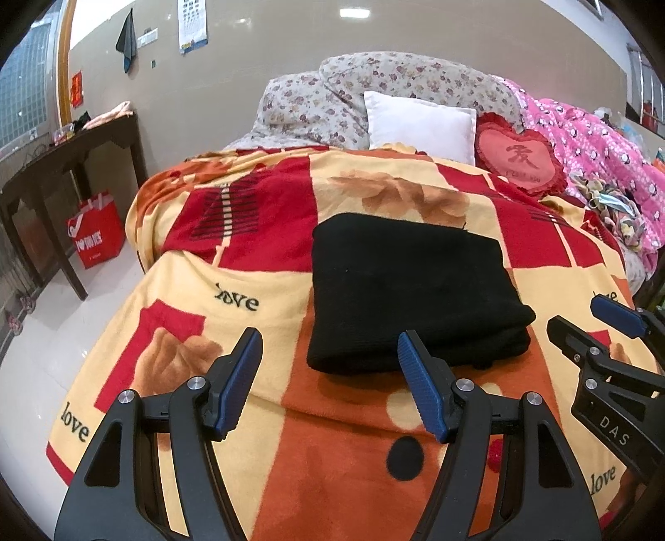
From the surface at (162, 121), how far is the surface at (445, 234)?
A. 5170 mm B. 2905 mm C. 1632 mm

C.

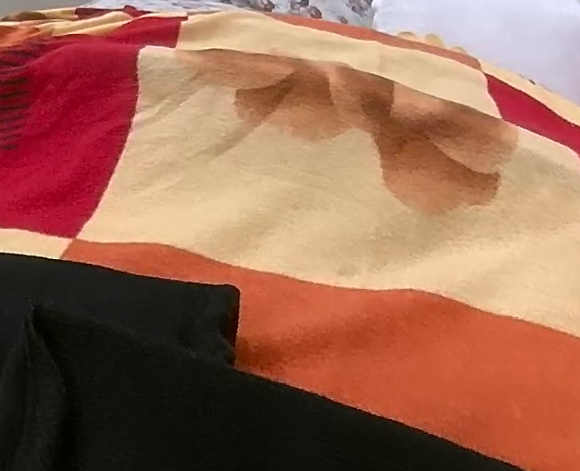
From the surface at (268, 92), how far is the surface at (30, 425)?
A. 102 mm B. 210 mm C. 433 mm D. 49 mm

B.

